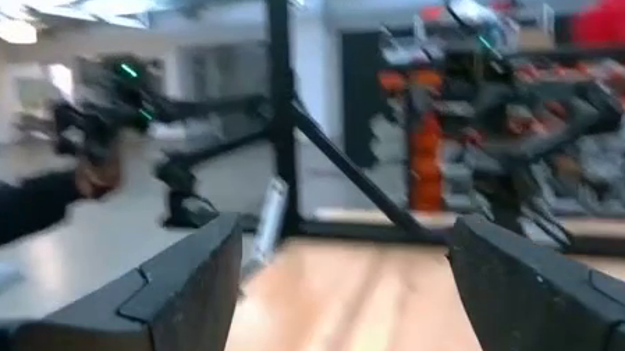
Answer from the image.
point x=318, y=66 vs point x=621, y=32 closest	point x=621, y=32
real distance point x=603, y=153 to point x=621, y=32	0.52 m
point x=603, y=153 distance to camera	2.00 m
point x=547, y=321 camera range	0.07 m
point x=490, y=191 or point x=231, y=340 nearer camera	point x=231, y=340
